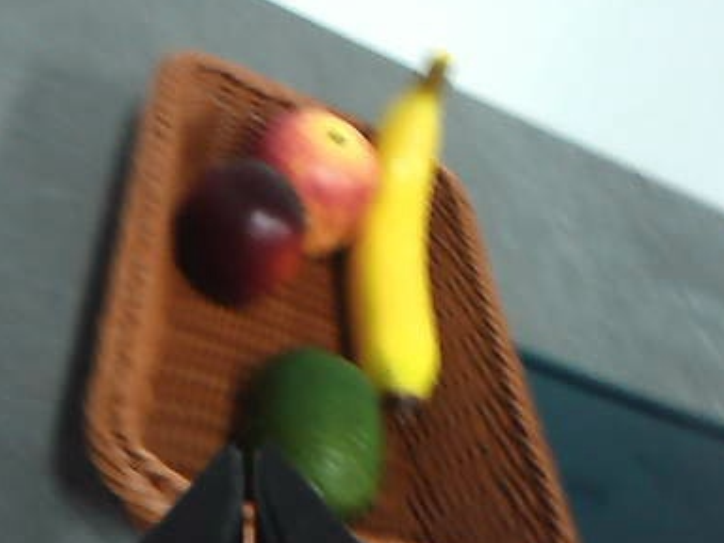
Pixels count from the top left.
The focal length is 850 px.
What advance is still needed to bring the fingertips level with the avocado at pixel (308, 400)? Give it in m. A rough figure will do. 0.18 m from the fingertips.
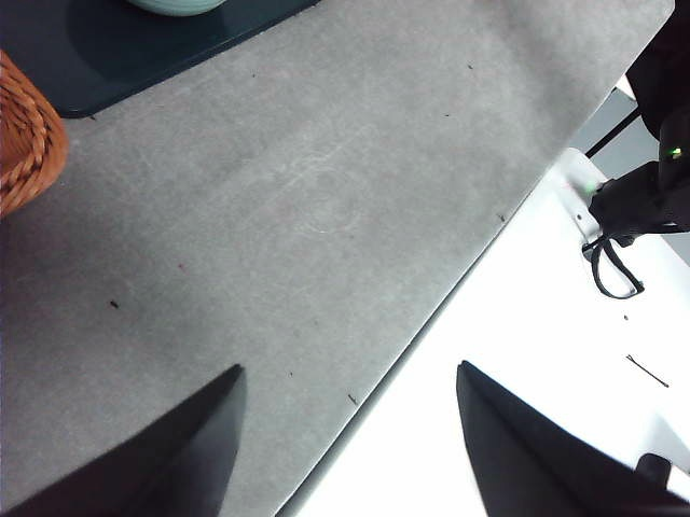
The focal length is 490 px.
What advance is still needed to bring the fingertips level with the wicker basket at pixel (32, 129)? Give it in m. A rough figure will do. 0.14 m from the fingertips.
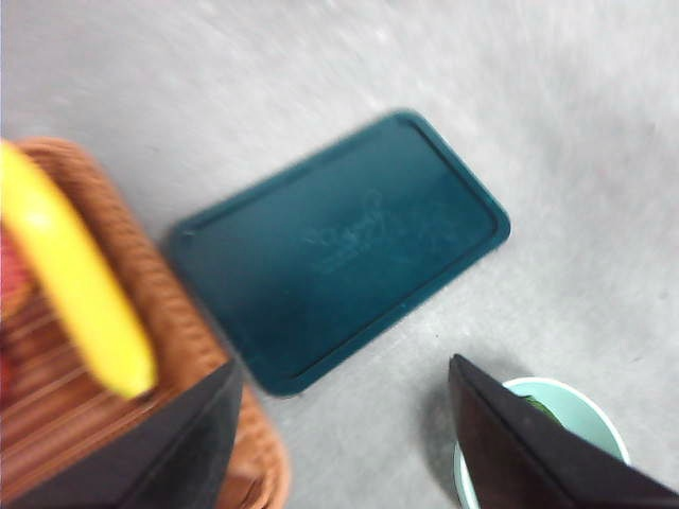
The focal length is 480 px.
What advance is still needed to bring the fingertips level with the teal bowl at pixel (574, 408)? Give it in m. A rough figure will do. 0.18 m from the fingertips.
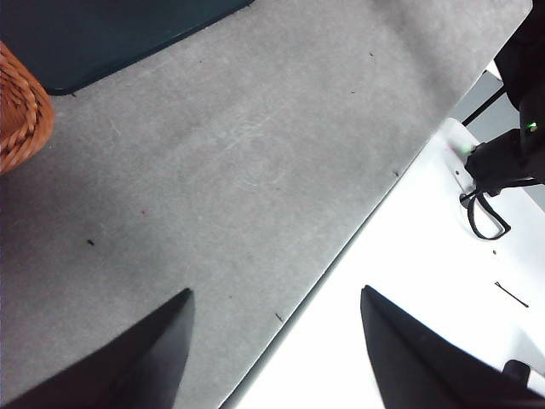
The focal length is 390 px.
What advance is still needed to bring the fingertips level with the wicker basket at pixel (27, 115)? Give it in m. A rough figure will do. 0.13 m from the fingertips.
